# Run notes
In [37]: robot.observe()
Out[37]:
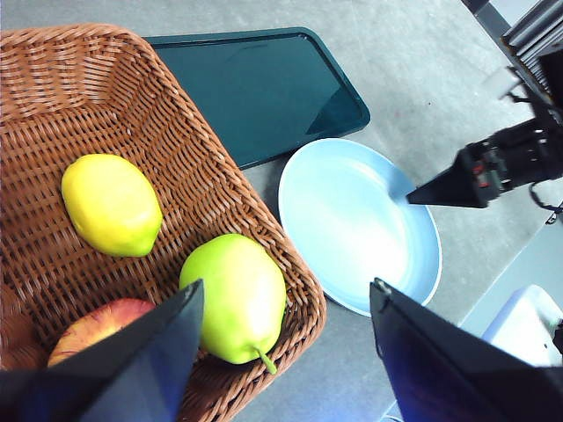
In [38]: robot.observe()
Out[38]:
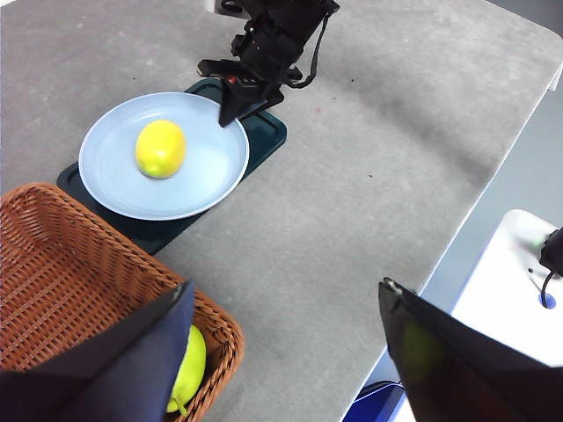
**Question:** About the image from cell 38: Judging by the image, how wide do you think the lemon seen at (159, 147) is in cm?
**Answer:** It's about 5.9 centimeters across.

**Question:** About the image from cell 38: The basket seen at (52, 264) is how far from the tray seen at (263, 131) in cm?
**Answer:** Close to 30.4 centimeters.

